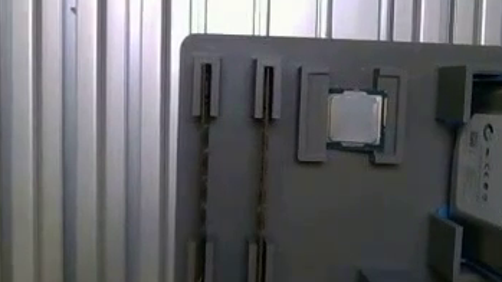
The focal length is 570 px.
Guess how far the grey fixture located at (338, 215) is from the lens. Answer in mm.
Approximately 356 millimeters.
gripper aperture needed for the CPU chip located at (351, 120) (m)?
It's about 0.03 meters across.
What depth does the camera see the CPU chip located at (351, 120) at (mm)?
Looks like 344 millimeters.
